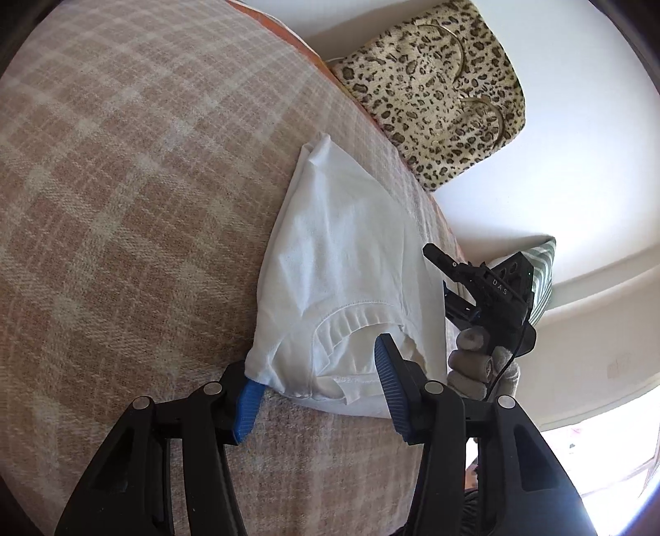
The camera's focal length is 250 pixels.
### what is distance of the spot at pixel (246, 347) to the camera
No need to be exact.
Approx. 11 centimetres.

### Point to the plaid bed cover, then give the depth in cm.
(136, 206), 9 centimetres

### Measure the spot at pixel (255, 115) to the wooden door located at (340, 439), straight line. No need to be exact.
Not found.

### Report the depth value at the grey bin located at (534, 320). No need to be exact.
No grey bin in view.

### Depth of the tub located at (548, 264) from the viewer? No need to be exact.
Not in the image.

